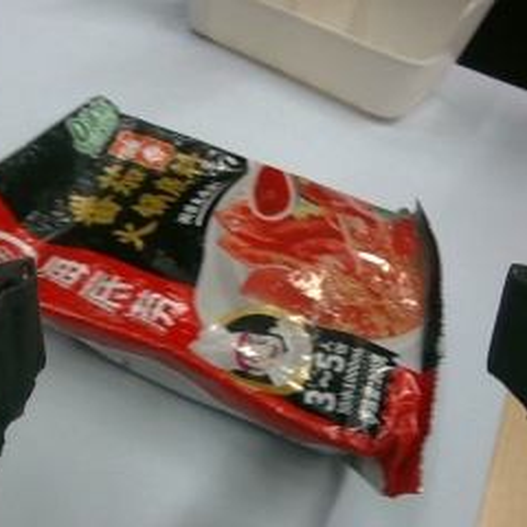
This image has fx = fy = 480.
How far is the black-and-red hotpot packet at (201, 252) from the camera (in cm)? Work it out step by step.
Physical span ~ 19.5 cm
Edges: (7, 158), (436, 367)
Span in the image = sqrt((436 - 7)**2 + (367 - 158)**2) = 477 px
Distance from the camera = focal length * physical span / span in the image = 480 * 19.5 / 477 = 19.6 cm
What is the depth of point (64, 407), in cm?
16.9
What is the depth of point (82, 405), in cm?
17.1
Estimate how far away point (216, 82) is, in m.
0.369
